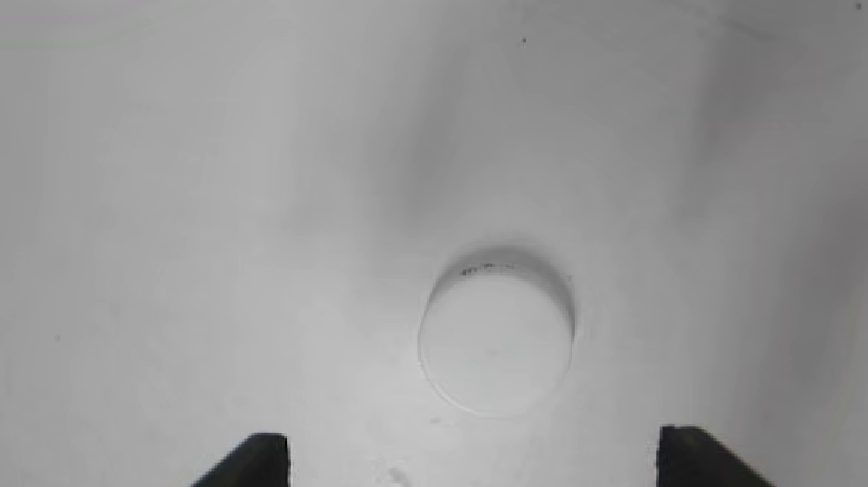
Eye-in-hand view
I want to know how far the cap at pixel (496, 338) is from the counter at pixel (181, 181).
[a] 4.9cm [b] 9.1cm

[b] 9.1cm

Find the true width of the cap at pixel (496, 338).
[a] 2.8cm [b] 1.3cm [c] 4.2cm [d] 1.9cm

[c] 4.2cm

